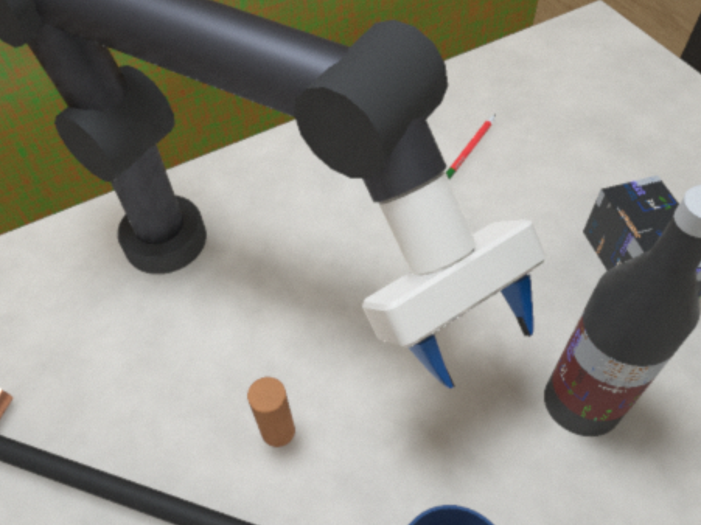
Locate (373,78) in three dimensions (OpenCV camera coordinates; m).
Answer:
(0.015, -0.127, 0.464)

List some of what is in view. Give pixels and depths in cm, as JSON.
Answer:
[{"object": "cylinder", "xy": [271, 410], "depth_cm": 58.3}, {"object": "hammer", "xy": [83, 479], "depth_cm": 61.3}, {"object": "bottle", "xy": [636, 320], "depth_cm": 50.2}]

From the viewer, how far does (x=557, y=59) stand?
1.00 m

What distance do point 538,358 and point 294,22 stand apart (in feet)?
2.02

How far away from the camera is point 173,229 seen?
76.8 cm

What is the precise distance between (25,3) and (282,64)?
9.03 inches

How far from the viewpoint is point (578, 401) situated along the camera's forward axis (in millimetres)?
611

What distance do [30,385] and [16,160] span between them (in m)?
0.39

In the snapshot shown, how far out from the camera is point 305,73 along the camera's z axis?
19.07 inches

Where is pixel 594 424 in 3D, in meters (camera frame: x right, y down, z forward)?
(0.230, 0.154, 0.632)

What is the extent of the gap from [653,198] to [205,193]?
53.2 centimetres

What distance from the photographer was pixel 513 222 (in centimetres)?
54.4

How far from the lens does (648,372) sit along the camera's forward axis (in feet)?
1.79

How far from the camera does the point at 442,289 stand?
1.638 ft

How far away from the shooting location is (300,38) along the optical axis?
494mm
